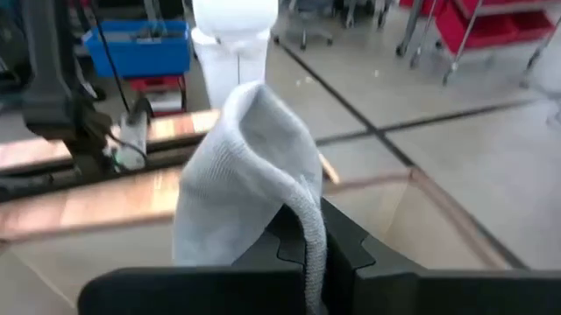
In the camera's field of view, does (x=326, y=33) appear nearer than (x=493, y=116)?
No

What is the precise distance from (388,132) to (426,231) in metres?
1.863

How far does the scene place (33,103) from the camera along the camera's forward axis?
38.6 cm

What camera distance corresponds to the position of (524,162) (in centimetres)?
173.9

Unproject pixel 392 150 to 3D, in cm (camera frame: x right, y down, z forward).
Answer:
(70.4, -5.6, 180.5)

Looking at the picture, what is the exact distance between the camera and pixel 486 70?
9.171ft

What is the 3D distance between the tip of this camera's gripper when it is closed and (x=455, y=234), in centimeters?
14.2

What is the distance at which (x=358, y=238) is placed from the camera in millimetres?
72

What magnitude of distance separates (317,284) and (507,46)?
3.423m

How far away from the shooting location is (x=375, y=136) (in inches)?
75.24

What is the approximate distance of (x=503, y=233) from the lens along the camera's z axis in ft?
4.390

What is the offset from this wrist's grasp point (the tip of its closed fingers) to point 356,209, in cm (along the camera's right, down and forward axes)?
(5.2, 2.4, 12.9)

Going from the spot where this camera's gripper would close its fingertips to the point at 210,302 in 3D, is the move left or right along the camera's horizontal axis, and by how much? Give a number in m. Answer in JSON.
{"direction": "left", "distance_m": 0.020}

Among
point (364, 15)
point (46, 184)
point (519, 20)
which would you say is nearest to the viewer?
point (46, 184)

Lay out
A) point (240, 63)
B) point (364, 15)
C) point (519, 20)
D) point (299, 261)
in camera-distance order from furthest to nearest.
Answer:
point (364, 15)
point (519, 20)
point (240, 63)
point (299, 261)

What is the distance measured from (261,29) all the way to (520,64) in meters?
2.950

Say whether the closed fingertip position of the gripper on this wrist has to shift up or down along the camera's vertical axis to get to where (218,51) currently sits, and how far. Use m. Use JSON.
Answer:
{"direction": "up", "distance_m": 0.619}

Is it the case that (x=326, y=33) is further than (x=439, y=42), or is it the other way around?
(x=326, y=33)

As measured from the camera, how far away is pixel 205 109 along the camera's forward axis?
81.17 inches

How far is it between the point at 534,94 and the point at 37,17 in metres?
3.241

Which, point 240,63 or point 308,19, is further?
point 308,19

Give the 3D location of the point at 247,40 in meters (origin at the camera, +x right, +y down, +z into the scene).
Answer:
(-0.189, -0.659, 1.578)

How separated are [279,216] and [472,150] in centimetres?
211.9

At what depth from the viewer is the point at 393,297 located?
0.144ft

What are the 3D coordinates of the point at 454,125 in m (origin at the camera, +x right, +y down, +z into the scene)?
(1.250, -0.241, 2.040)

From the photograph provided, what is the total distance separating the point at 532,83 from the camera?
2.591 metres

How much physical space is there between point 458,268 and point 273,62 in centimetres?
289.9
